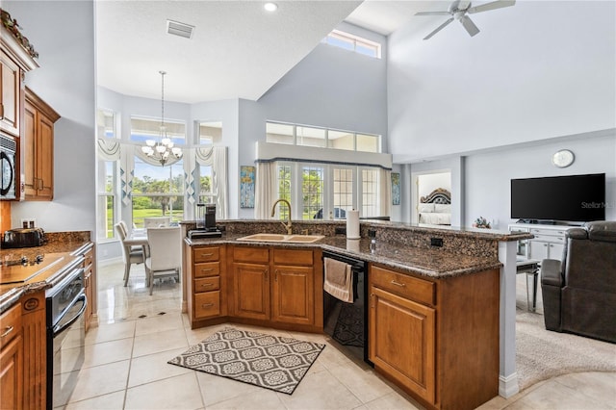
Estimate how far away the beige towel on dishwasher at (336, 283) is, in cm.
246.1
